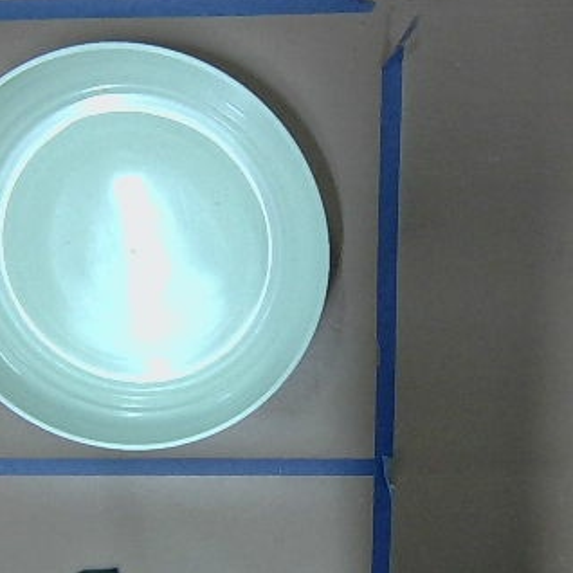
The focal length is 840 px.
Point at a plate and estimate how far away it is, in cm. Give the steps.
Position in the image: (128, 251)
Edge pixels: (125, 44), (125, 447)
Span in pixels = 447 − 44 = 403 px
Physical span ≈ 19.7 cm
Distance from the camera = focal length × physical span / span in pixels = 840 × 19.7 / 403 = 41.1 cm
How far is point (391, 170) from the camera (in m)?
0.414
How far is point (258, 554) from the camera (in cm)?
47.2
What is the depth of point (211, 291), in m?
0.427
